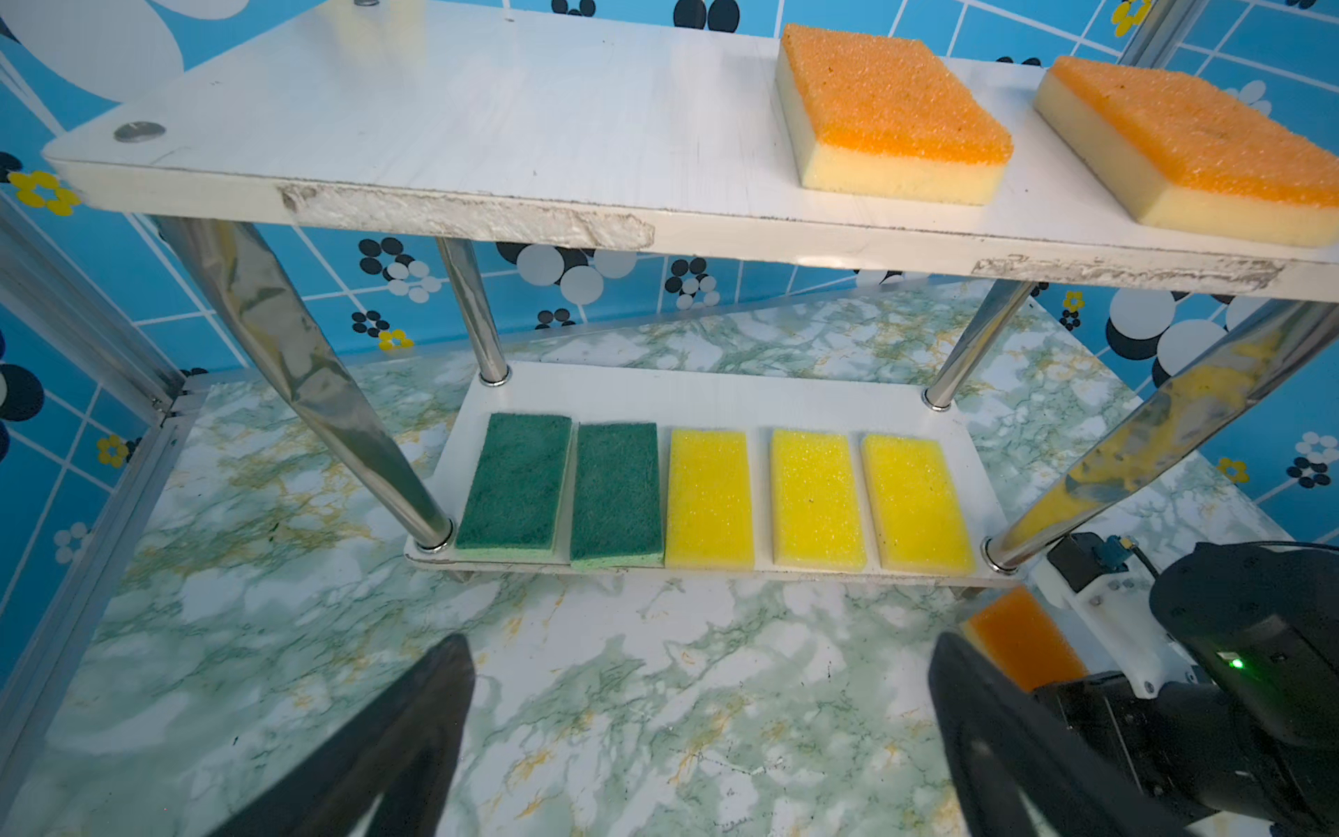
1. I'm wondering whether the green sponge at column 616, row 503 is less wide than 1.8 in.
nope
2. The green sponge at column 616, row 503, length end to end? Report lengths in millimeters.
118 mm
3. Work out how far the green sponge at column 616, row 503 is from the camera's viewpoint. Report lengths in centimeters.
37.1 cm
